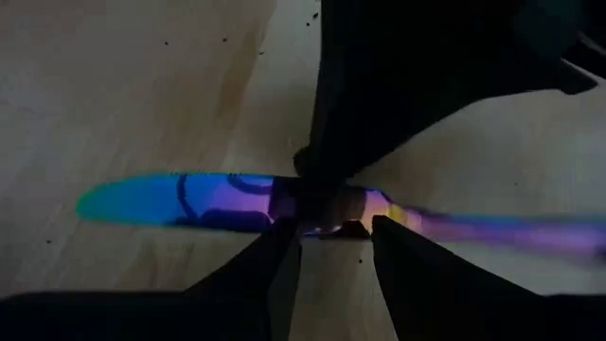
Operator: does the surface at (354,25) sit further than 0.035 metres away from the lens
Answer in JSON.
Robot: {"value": true}
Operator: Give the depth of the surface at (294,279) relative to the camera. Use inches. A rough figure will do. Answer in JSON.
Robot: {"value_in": 4}
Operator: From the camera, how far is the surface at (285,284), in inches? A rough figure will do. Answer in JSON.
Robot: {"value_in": 3}
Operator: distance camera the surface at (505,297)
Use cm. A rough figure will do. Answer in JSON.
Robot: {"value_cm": 5}
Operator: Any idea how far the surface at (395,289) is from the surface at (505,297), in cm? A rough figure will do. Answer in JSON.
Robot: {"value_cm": 3}
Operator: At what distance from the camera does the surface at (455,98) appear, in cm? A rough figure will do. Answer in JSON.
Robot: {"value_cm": 9}
